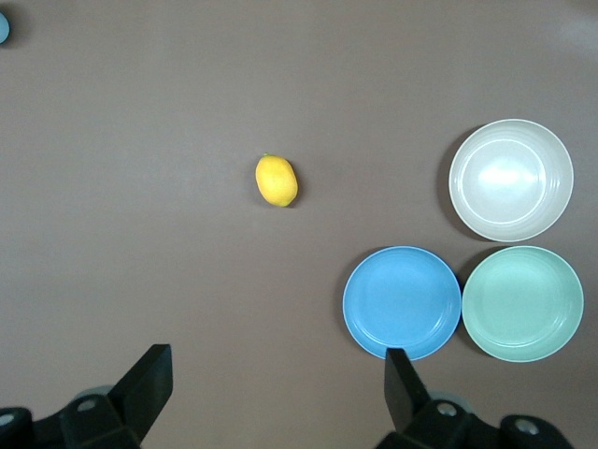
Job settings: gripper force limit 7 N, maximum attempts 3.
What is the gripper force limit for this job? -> The gripper force limit is 7 N.
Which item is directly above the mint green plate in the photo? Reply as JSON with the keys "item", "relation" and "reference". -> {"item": "white plate", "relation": "above", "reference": "mint green plate"}
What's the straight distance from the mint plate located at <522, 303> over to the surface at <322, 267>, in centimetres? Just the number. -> 34.6
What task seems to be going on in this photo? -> Tabletop pick-and-place
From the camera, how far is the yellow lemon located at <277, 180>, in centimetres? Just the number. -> 55.7
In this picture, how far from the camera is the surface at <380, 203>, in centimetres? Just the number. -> 62.0
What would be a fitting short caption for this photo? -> Robot gripper above a tabletop
